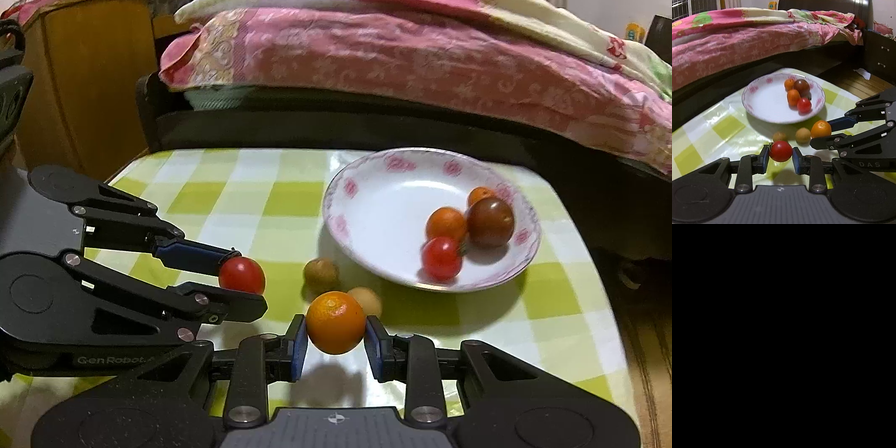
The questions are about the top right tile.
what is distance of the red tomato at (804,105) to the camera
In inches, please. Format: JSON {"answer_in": 9.8}
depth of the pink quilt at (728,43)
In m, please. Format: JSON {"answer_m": 0.271}
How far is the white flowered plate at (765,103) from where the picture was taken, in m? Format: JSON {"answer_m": 0.290}
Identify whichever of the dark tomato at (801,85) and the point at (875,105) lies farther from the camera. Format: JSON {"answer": "dark tomato at (801,85)"}
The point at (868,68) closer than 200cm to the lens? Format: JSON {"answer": true}
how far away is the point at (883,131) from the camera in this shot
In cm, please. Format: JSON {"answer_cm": 9.3}
